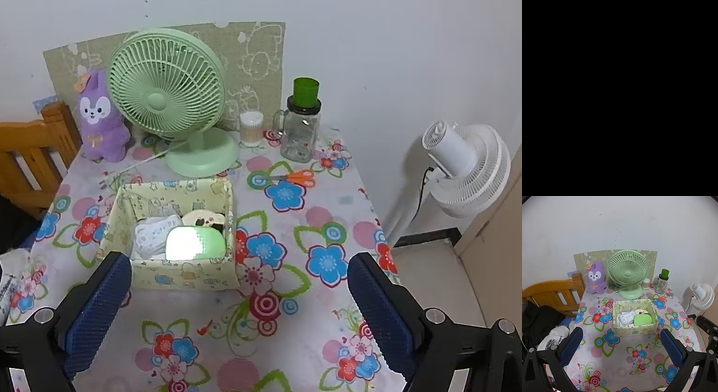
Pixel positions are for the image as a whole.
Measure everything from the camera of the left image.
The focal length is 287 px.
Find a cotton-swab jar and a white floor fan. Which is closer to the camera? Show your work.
Cotton-swab jar: at (251, 128), depth ≈ 65.7 cm
White floor fan: at (469, 170), depth ≈ 59.4 cm
Comparison: 59.4 < 65.7
Closer to the camera: white floor fan
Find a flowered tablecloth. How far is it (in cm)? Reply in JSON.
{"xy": [288, 324], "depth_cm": 38.5}
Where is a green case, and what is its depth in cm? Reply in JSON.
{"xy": [195, 243], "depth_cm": 41.7}
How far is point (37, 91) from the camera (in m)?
0.62
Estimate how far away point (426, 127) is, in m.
0.76
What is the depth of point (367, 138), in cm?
78.7
